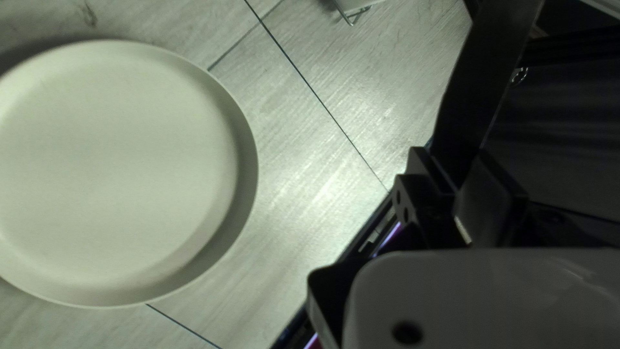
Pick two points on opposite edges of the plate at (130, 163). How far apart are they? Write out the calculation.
Actual size ≈ 25.2 cm
Edges: (128, 41), (128, 305)
Size in pixels = 305 - 41 = 264 px
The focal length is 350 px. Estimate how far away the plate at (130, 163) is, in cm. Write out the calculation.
Depth = focal length · actual size / size in pixels = 350 · 25.2 / 264 = 33.4 cm
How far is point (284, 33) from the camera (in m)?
0.414
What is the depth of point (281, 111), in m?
0.425
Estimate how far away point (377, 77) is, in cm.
49.9
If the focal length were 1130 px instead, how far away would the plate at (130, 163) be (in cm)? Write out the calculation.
Depth = focal length · actual size / size in pixels = 1130 · 25.2 / 264 = 107.9 cm
